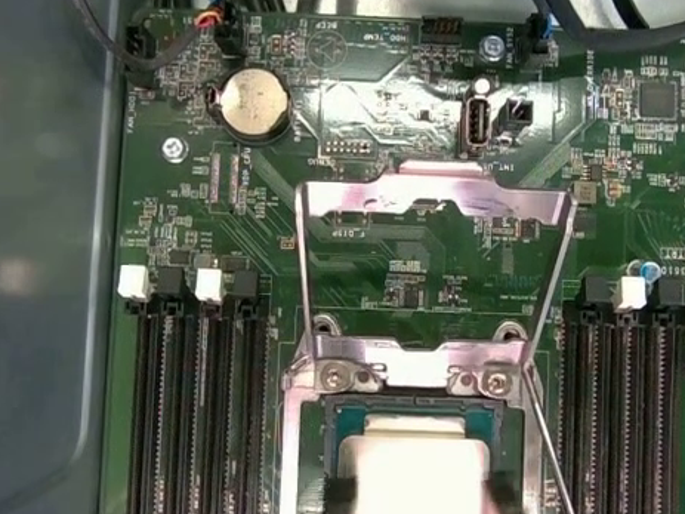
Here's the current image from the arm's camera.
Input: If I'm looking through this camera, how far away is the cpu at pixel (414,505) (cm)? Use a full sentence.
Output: The estimated depth of the cpu at pixel (414,505) from the camera is 15.8cm.
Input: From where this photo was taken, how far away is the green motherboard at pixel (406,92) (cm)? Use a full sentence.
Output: In this image, the depth of the green motherboard at pixel (406,92) is roughly 17.7cm.
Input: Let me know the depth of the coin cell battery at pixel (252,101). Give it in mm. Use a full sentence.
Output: The camera is separated from the coin cell battery at pixel (252,101) by 174mm.
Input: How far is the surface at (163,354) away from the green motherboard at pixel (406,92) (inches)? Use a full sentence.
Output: The actual distance between the surface at (163,354) and the green motherboard at pixel (406,92) is close to 4.2in.
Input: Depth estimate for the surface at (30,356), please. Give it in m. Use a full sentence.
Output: The camera is separated from the surface at (30,356) by 0.143m.
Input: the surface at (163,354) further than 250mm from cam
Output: No.
